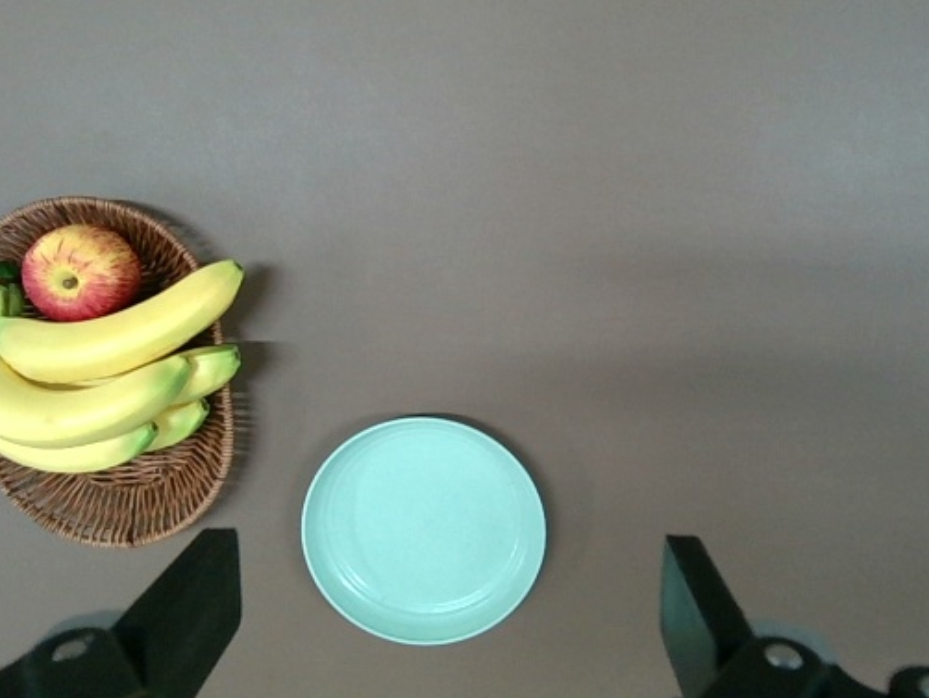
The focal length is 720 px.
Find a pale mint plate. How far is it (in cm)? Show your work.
Location: (424, 519)
Edges: (340, 448), (507, 616)
Apparent size = √((507 − 340)² + (616 − 448)²) = 237 px
Real size ≈ 19.8 cm
Depth = focal length × real size / apparent size = 720 × 19.8 / 237 = 60.2 cm
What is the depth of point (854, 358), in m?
0.584
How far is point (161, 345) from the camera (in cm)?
50.3
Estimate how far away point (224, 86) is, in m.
0.549
